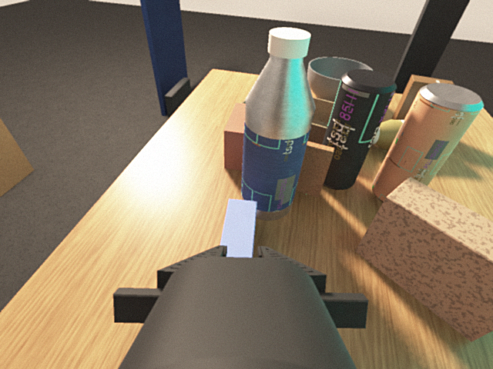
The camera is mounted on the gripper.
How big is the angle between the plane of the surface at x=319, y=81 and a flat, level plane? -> 85°
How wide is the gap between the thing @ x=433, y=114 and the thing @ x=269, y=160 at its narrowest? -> 10.4cm
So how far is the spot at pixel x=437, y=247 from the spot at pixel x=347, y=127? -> 13.7cm
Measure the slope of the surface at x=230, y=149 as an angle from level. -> 90°
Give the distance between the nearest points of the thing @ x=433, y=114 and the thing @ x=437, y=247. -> 4.5cm
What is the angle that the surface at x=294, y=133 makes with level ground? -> 90°
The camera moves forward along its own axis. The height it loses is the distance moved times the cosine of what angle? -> 47°
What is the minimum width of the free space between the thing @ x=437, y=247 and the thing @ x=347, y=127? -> 6.3cm
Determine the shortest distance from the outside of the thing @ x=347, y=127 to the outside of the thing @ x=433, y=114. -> 2.1cm
